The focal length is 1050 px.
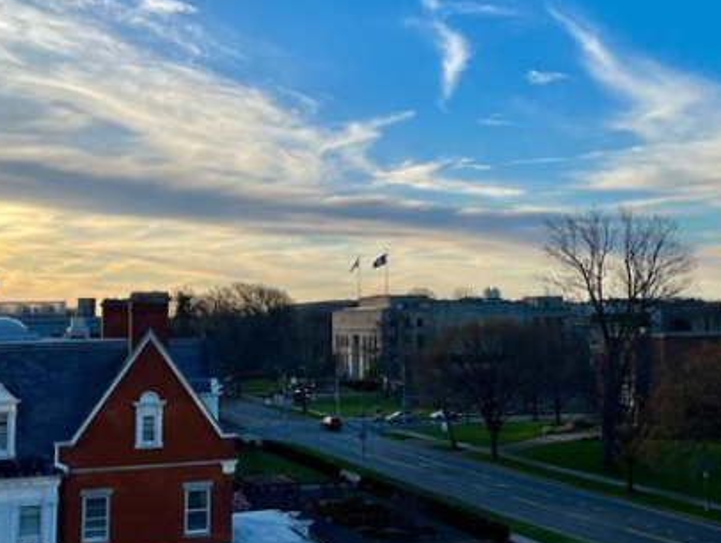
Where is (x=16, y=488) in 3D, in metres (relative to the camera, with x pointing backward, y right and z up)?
(-34.71, -10.95, -6.90)

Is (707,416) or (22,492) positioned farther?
(707,416)

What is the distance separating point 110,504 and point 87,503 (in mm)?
745

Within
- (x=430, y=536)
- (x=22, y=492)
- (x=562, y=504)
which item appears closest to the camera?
(x=22, y=492)

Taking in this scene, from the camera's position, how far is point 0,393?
3569 centimetres

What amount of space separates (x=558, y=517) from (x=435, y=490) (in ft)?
38.3

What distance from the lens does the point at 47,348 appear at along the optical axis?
38220 millimetres

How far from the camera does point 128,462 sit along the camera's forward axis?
1429 inches

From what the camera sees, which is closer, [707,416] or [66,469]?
[66,469]

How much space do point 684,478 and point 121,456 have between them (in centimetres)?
4800

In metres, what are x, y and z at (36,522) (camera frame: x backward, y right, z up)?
(-35.08, -10.42, -8.05)

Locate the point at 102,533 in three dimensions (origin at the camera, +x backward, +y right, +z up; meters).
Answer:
(-35.94, -8.52, -8.62)

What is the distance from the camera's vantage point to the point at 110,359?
127 feet

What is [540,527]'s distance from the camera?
2247 inches

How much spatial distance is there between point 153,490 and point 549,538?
24418mm

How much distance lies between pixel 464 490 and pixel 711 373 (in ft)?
62.8

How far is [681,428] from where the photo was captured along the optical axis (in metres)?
62.2

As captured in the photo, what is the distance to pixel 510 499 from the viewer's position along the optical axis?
67.2 metres

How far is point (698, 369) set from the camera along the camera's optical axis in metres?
63.7

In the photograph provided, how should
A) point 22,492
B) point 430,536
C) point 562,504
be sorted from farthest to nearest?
point 562,504 → point 430,536 → point 22,492

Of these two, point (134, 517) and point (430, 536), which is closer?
point (134, 517)

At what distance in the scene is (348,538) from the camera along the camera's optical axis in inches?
2148

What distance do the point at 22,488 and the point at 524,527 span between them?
29.7 m
